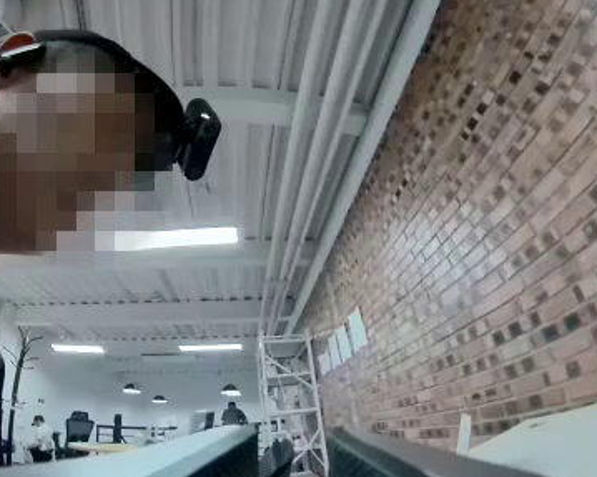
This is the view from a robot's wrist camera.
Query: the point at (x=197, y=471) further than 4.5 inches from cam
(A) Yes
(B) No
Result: (B) No
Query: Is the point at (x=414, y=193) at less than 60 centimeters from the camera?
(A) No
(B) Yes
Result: (A) No
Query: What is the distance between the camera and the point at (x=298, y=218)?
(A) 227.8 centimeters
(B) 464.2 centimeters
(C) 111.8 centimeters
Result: (A) 227.8 centimeters
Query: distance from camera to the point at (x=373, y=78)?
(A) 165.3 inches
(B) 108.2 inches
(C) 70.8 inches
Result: (C) 70.8 inches
